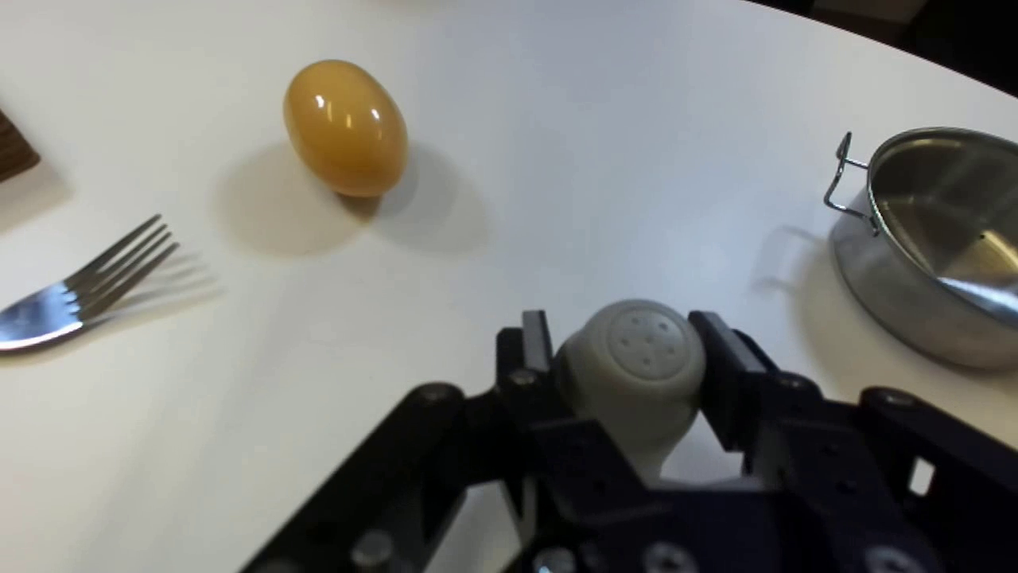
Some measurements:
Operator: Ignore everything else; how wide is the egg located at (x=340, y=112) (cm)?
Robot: About 5.6 cm.
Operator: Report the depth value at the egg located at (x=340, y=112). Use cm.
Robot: Close to 21.4 cm.
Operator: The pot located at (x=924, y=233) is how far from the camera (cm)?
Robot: It's roughly 25.5 cm from the lens.
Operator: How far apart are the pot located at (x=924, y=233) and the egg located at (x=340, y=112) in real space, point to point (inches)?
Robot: Somewhere around 9.8 in.
